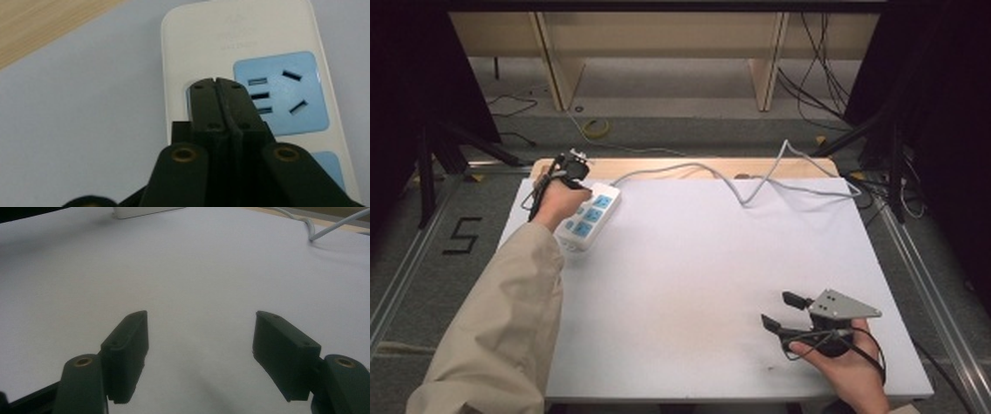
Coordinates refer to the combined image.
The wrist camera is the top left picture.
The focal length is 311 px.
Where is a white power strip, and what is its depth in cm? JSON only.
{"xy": [259, 40], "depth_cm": 13.7}
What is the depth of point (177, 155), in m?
0.074
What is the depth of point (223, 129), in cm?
8.0
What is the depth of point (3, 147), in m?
0.175
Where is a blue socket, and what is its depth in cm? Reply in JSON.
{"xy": [280, 94], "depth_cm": 12.8}
